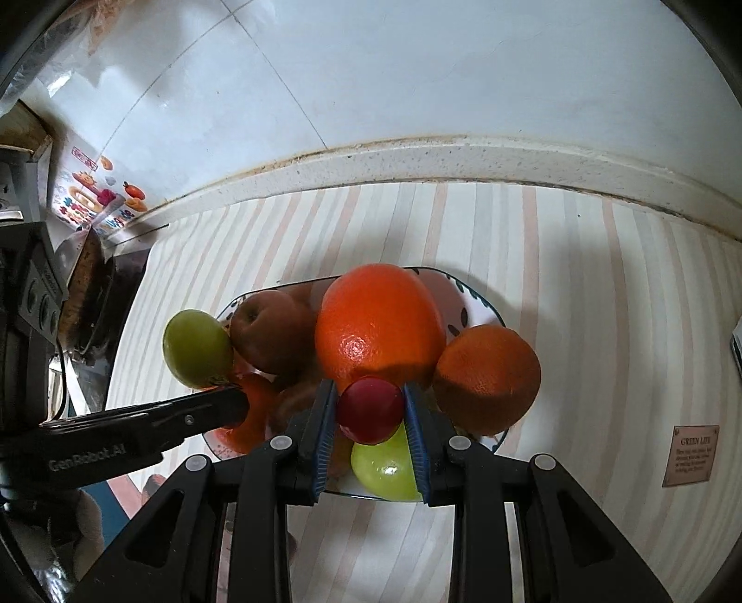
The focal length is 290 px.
Q1. What displacement of the green apple located at (384, 469), in camera-frame left/right, up/down and forward/back, would make it coincide with the smooth red fruit located at (368, 410)? In cm, please. Use signs: + is right and up and forward. Return JSON.
A1. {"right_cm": -0.8, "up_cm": 3.9, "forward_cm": -1.9}

Q2. Given a maximum jaw aperture of 6 centimeters, is the smooth red fruit located at (368, 410) narrow enough to be grasped between the jaws? Return JSON.
A2. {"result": true}

